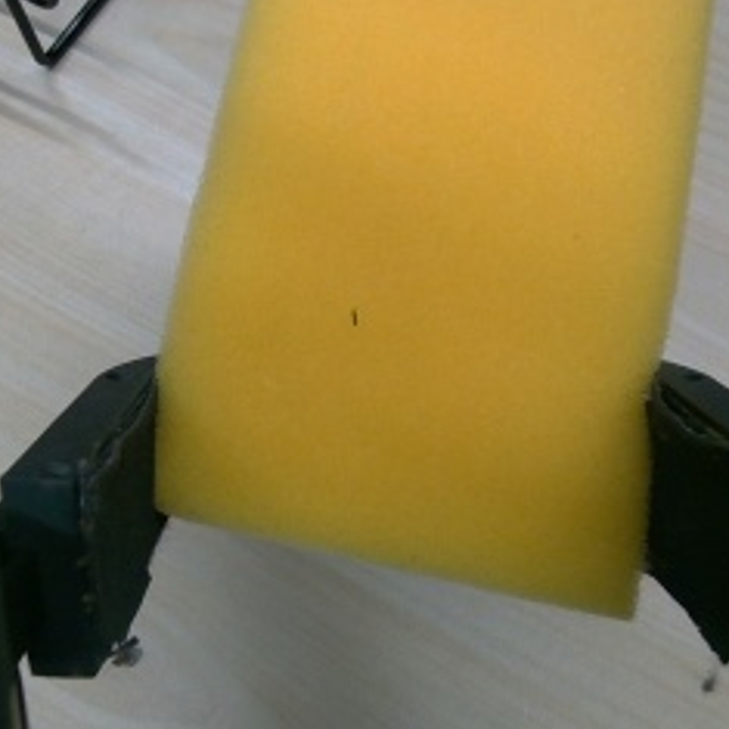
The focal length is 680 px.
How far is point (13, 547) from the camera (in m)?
0.07
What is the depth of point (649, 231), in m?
0.09
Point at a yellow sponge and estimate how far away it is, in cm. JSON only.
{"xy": [417, 317], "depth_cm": 9.0}
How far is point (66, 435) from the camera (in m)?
0.08
